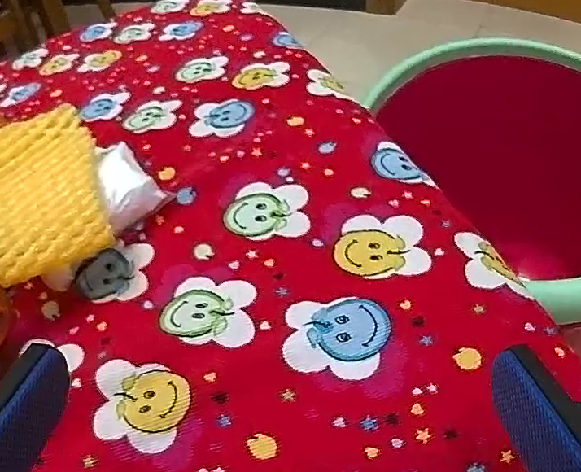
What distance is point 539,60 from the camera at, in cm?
34.3 cm
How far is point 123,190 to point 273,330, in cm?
9.3 cm
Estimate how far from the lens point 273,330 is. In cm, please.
18.3 cm
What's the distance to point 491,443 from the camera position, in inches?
5.5 in
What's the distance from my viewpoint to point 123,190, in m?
0.215 m
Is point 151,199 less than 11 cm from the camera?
no
